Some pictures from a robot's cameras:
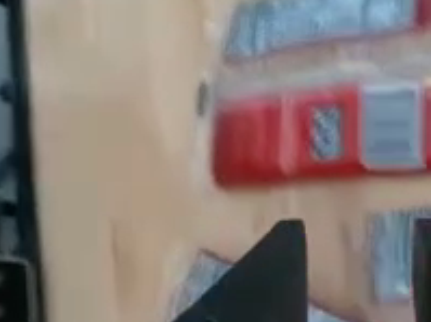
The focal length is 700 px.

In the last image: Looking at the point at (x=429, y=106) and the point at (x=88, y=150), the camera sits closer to the point at (x=429, y=106).
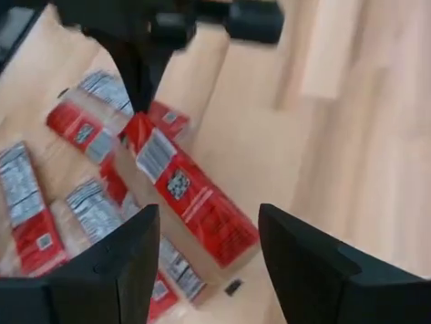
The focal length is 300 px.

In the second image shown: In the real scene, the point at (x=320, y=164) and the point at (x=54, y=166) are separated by 0.298 m, point to point.
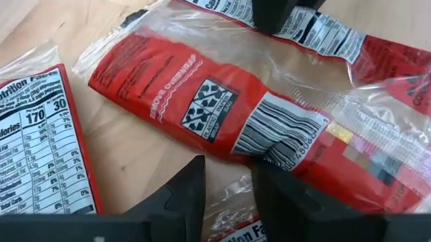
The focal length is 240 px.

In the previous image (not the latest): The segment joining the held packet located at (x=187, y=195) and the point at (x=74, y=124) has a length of 0.206 m.
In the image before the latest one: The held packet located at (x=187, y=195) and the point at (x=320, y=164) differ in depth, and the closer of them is the held packet located at (x=187, y=195).
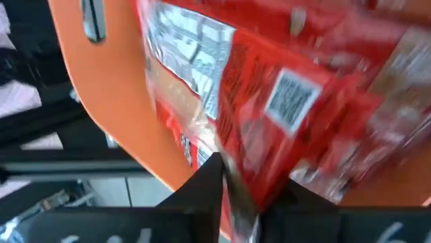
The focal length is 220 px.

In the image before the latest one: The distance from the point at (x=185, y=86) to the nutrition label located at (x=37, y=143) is 0.073 m.
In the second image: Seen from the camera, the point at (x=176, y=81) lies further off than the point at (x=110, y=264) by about 0.308 m.
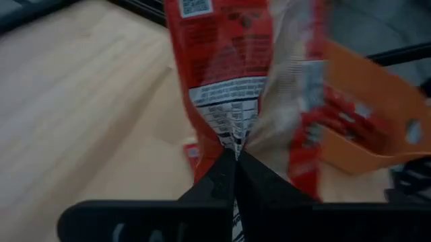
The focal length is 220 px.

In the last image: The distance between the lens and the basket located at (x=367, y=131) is 0.368 m.
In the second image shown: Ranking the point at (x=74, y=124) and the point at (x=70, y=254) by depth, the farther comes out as the point at (x=74, y=124).
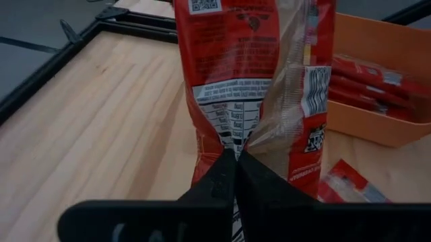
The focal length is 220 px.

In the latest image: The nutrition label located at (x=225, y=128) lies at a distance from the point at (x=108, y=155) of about 0.282 m.
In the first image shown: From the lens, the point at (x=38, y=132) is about 0.468 m away.
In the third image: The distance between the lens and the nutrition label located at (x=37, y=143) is 0.104 m.
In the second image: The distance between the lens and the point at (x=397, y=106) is 0.318 m.
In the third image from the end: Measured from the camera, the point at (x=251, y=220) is 0.082 m away.
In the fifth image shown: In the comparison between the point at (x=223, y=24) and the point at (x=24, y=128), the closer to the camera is the point at (x=223, y=24).
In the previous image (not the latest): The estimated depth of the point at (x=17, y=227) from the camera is 0.216 m.
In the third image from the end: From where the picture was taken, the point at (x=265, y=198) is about 0.070 m away.
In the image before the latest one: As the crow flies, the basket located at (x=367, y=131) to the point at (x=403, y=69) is 0.160 m.
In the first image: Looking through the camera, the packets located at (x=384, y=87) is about 0.296 m away.
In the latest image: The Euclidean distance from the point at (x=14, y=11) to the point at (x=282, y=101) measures 3.152 m.
